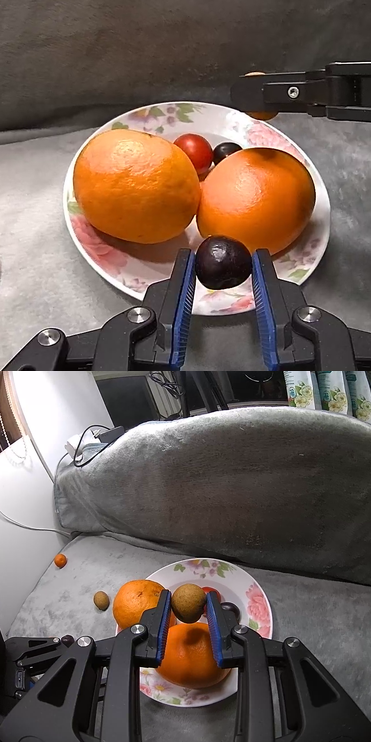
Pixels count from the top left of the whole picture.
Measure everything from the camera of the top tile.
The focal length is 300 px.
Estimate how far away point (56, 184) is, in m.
0.204
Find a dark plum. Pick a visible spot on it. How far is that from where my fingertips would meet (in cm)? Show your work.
Where the fingertips would meet: at (222, 258), depth ≈ 13.1 cm
Dark plum: at (222, 262), depth ≈ 11.3 cm
Forward = object depth - fingertip depth = 11.3 - 13.1 = -1.8 cm
Right of the fingertips ≈ 0.0 cm
Down from the fingertips ≈ -0.3 cm
Distance = √(forward² + right² + down²) = √((-1.8)² + 0.0² + (-0.3)²) = 1.8 cm
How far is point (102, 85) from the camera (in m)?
0.232
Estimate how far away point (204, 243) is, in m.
0.121
